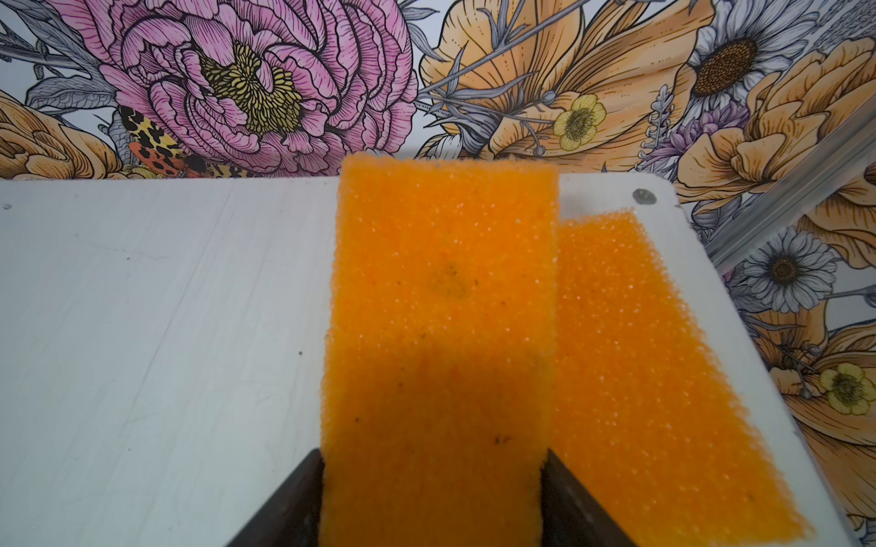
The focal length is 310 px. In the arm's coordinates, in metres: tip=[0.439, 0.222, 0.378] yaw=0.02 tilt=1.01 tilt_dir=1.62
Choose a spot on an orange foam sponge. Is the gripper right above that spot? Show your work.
Orange foam sponge: at (442, 343)
Spot straight below the gripper: (429, 468)
Offset right in the image ~ 0.005 m
Offset up in the image ~ 0.023 m
Image right, in the arm's axes = (cos(yaw), sin(yaw)) = (cos(0.02), sin(0.02)) = (1.000, 0.020)
Image up, in the arm's axes = (-sin(yaw), cos(yaw)) = (-0.020, 1.000)
Move = offset right * image right + offset up * image up = 0.005 * (1.000, 0.020) + 0.023 * (-0.020, 1.000) = (0.005, 0.023) m
Goal = tip + move = (0.439, 0.222) + (0.005, 0.023) = (0.444, 0.245) m
Length of the move = sqrt(0.005**2 + 0.023**2) = 0.024 m
Lined up (within 0.02 m)? 0.024 >= 0.02, so no
